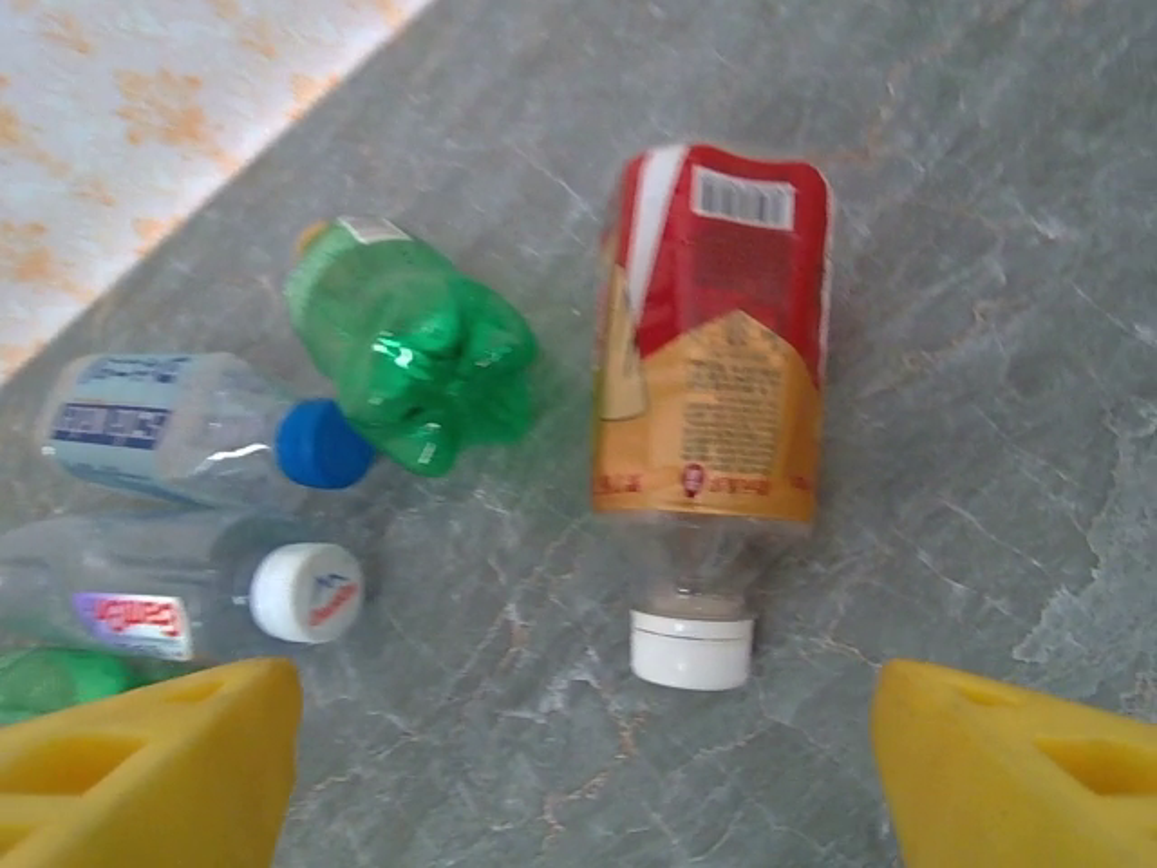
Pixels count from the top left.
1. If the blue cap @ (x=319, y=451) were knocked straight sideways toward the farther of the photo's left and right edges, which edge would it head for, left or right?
right
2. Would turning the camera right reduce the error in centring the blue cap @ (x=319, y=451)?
no
